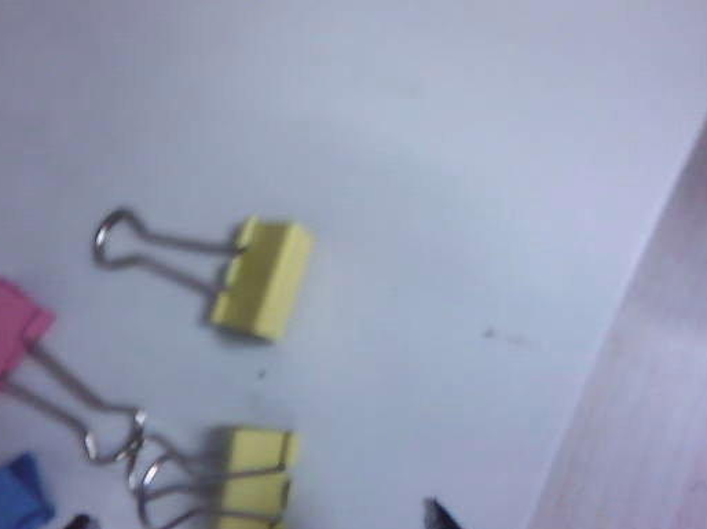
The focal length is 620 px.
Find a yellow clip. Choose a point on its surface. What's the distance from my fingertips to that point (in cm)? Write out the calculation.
Where the fingertips would meet: pixel (260, 526), depth ≈ 9.5 cm
Yellow clip: pixel (262, 282), depth ≈ 13.6 cm
Ahead = object depth - fingertip depth = 13.6 - 9.5 = 4.1 cm
Right of the fingertips ≈ -0.4 cm
Down from the fingertips ≈ -3.7 cm
Straight-line distance = √(ahead² + right² + down²) = √(4.1² + (-0.4)² + (-3.7)²) = 5.5 cm
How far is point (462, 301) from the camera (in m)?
0.144
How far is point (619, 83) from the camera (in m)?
0.152
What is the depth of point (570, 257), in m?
0.145
